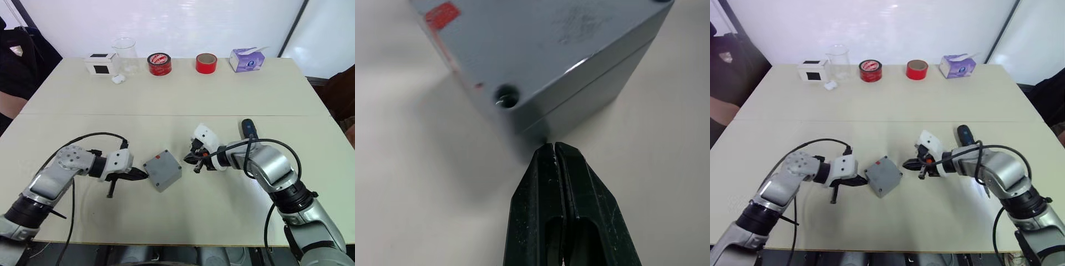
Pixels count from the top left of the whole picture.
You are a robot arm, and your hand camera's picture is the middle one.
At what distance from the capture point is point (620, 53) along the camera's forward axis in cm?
7.4

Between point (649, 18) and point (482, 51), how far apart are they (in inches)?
2.25

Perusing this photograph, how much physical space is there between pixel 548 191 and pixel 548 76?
3.5 centimetres

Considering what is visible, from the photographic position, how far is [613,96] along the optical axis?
11.1 centimetres

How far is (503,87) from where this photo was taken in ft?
0.228

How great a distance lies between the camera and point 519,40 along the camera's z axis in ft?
0.233

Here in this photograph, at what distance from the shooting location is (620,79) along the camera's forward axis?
95mm

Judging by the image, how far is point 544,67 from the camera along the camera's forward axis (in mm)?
71

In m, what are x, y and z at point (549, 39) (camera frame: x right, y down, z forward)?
(0.005, -0.030, 0.069)

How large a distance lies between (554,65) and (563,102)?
0.043ft

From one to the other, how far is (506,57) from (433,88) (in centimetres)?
8.6

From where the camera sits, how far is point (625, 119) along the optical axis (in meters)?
0.117

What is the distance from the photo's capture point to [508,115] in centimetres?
6.8

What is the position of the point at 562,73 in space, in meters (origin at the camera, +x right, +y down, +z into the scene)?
(0.009, -0.018, 0.066)

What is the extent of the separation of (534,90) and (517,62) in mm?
15

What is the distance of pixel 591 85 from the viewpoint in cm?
8.0

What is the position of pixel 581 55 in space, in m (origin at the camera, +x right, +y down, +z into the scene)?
(0.014, -0.023, 0.065)
